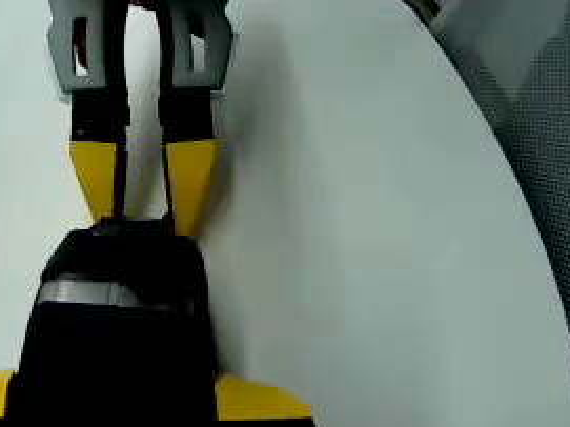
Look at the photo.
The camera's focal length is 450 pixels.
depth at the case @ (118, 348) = 8.7 centimetres
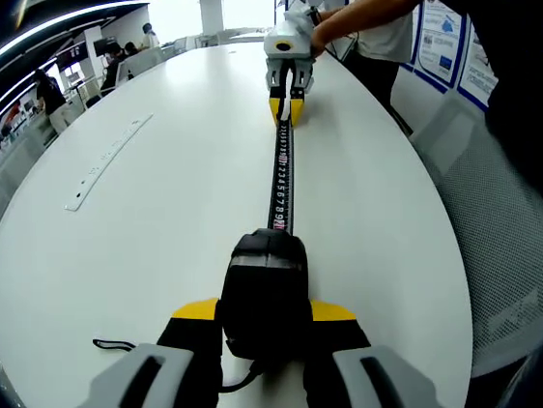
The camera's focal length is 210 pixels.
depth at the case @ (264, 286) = 8.7 centimetres
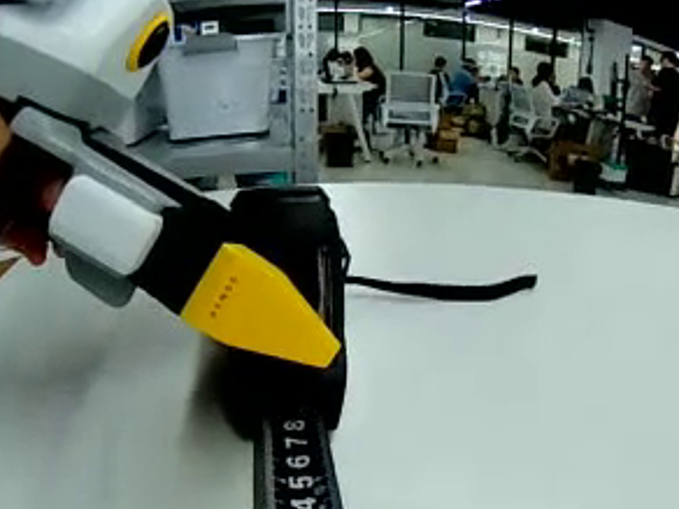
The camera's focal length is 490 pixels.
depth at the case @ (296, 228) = 17.8 centimetres
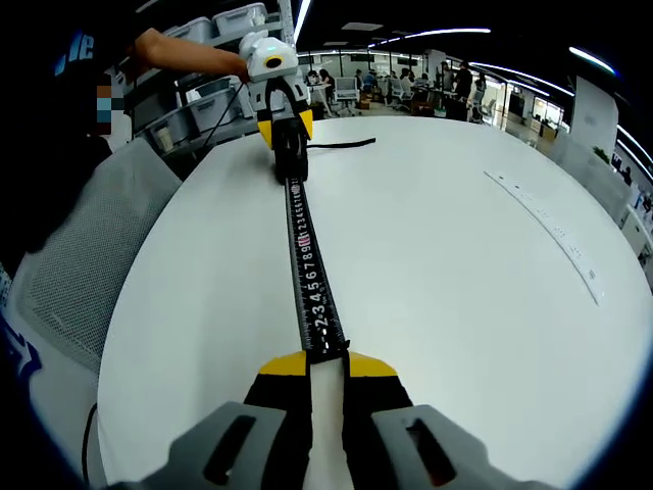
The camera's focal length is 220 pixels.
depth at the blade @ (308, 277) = 16.0 centimetres
